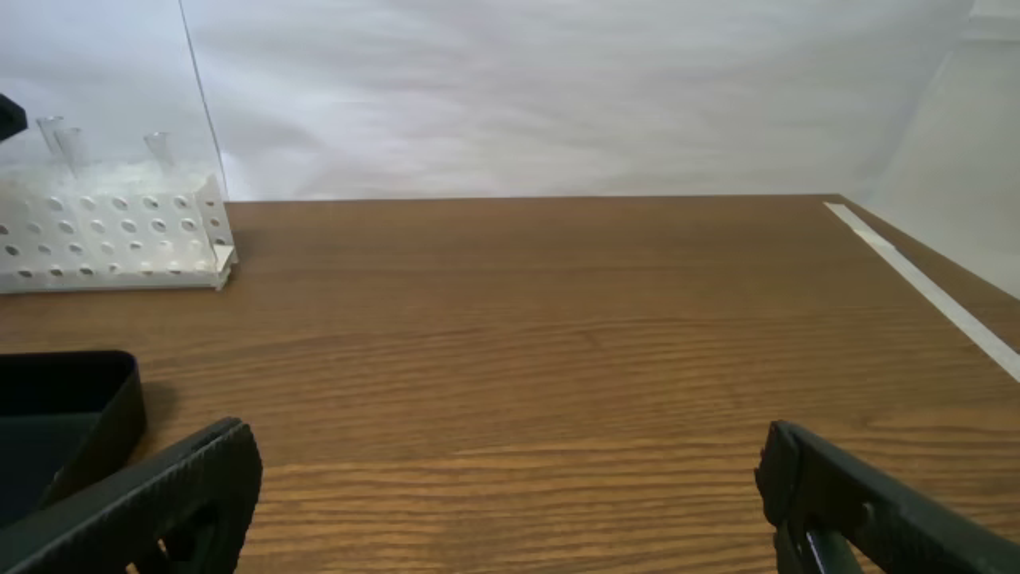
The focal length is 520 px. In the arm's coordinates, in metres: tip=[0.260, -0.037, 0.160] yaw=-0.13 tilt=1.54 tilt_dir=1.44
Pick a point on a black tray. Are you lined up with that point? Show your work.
Black tray: pixel (72, 412)
Where the gripper would land if lowered straight down: below the image
Gap right in the image ≈ -0.263 m
Gap up in the image ≈ 0.162 m
Image right, in the arm's axes = (cos(yaw), sin(yaw)) = (cos(-0.13), sin(-0.13)) = (0.992, -0.130)
Image up, in the arm's axes = (-sin(yaw), cos(yaw)) = (0.130, 0.992)
Move = gap right × image right + gap up × image up = -0.263 × (0.992, -0.130) + 0.162 × (0.130, 0.992) = (-0.240, 0.195) m
Goal = tip + move = (0.260, -0.037) + (-0.240, 0.195) = (0.020, 0.158) m
Length of the move = √((-0.240)² + 0.195²) = 0.309 m
Lined up (within 0.02 m)? 0.309 ≥ 0.02, so no
